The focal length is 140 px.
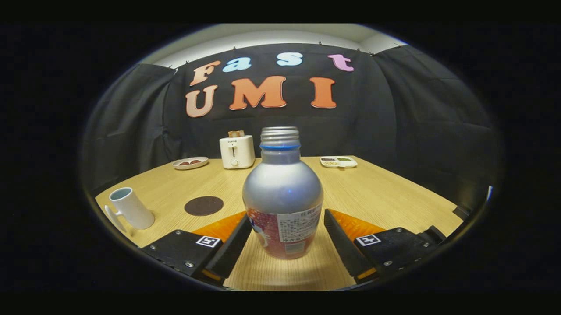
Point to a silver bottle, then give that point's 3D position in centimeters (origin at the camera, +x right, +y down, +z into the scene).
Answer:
(282, 192), at (-0.1, 2.7, 9.8)

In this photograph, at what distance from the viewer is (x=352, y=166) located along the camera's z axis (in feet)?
1.731

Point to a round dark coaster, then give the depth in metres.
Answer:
(204,206), 0.284 metres

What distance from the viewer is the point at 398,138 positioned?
702mm

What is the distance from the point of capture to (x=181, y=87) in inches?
31.13

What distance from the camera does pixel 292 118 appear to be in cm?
80.3

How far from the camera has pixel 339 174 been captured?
0.474 metres

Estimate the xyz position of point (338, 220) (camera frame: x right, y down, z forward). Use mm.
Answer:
(52, 67, 118)

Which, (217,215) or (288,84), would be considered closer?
(217,215)

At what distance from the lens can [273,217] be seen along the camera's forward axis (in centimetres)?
10.1

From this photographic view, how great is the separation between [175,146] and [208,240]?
1138mm

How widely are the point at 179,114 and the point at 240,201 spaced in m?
1.050

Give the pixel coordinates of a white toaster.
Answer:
(236, 151)

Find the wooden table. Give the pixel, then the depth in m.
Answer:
[385, 197], 0.270 m

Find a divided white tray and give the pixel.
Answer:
(338, 162)

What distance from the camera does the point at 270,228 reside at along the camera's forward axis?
108 millimetres

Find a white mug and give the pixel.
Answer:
[130,208]

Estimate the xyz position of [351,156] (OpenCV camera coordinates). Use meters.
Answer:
(0.387, -0.024, 0.758)

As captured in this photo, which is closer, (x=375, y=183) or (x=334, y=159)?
(x=375, y=183)

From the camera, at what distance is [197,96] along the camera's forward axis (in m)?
0.807

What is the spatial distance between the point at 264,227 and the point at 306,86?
0.888 metres

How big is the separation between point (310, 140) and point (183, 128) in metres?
0.936

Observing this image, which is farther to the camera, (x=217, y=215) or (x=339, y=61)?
(x=339, y=61)
